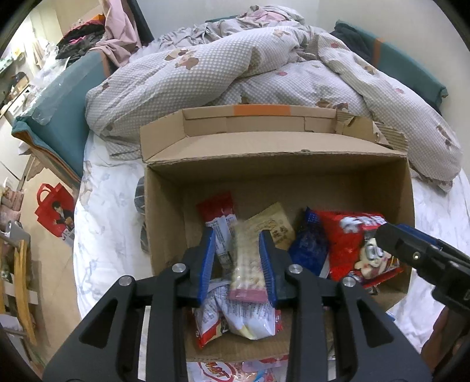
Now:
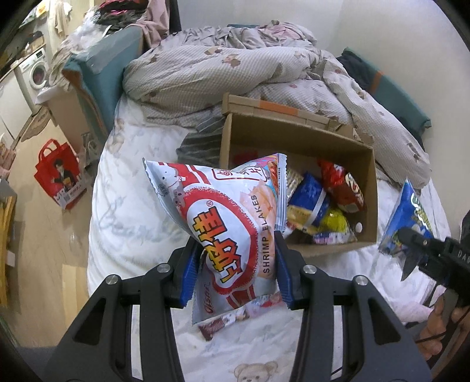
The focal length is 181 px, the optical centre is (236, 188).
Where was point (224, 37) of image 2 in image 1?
[201, 35]
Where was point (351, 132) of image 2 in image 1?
[370, 128]
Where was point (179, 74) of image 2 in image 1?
[130, 97]
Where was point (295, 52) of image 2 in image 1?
[274, 30]
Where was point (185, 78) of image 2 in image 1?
[136, 99]
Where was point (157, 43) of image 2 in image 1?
[126, 59]
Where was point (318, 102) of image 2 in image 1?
[318, 88]
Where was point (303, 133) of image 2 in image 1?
[291, 161]
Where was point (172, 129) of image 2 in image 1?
[138, 164]
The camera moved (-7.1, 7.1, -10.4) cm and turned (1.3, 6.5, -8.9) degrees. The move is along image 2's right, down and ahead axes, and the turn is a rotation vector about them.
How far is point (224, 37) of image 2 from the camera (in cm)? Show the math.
Same point in image 1: (201, 35)
Lens distortion: too large to triangulate
Estimated depth ≈ 84.3 cm
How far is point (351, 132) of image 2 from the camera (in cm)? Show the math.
Same point in image 1: (370, 128)
Lens distortion: too large to triangulate
Estimated depth ≈ 33.4 cm
